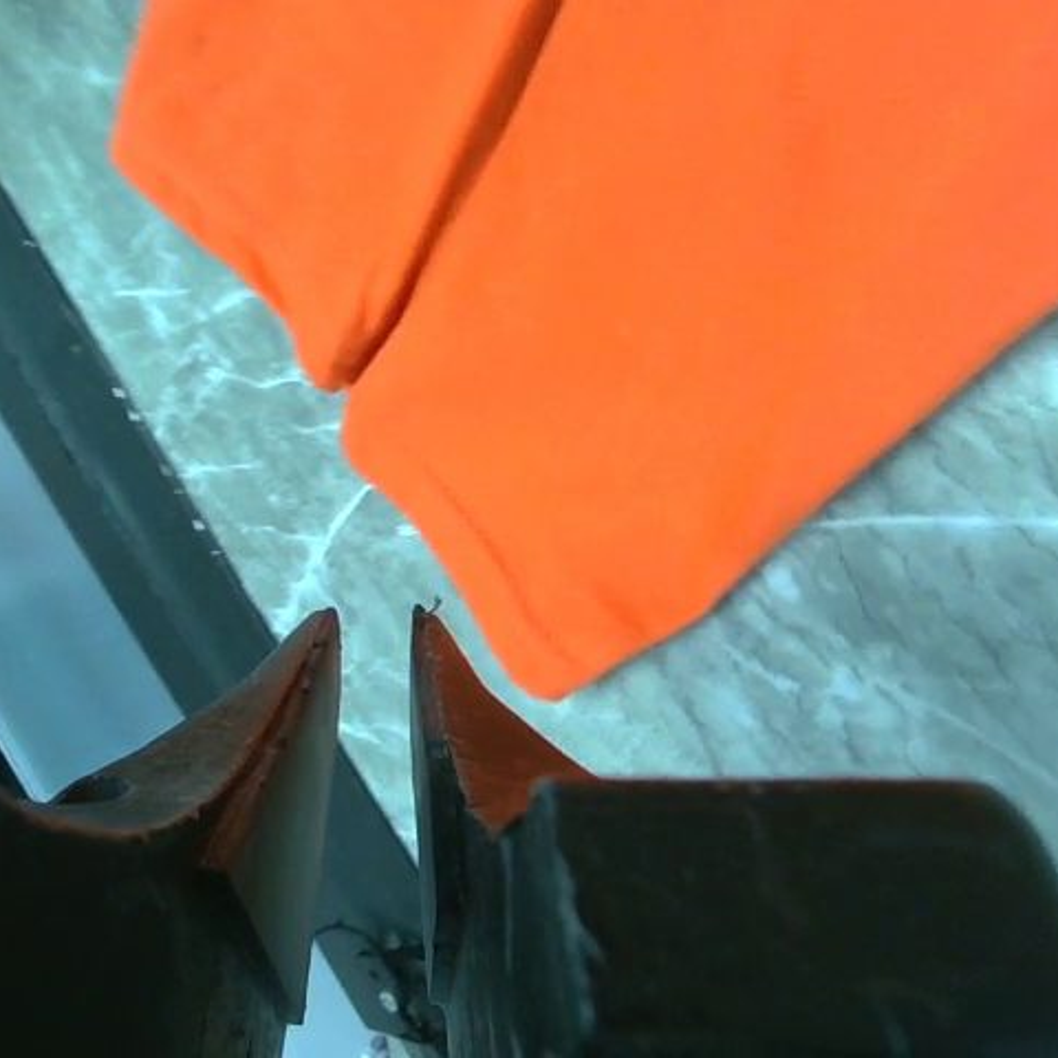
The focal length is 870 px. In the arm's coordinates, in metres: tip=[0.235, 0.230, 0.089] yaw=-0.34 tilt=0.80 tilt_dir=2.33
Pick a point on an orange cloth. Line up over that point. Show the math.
Orange cloth: pixel (638, 265)
Spot straight below the gripper: (616, 473)
Gap right in the picture ~ -0.001 m
Gap up in the picture ~ 0.047 m
Picture right, in the arm's axes = (cos(yaw), sin(yaw)) = (cos(-0.34), sin(-0.34)) = (0.943, -0.333)
Picture up, in the arm's axes = (-sin(yaw), cos(yaw)) = (0.333, 0.943)
Move = gap right * picture right + gap up * picture up = -0.001 * (0.943, -0.333) + 0.047 * (0.333, 0.943) = (0.015, 0.045) m
Goal = tip + move = (0.235, 0.230) + (0.015, 0.045) = (0.250, 0.275) m
Length of the move = sqrt(0.015**2 + 0.045**2) = 0.047 m
Lined up before the move (within 0.02 m)? 0.047 >= 0.02, so no
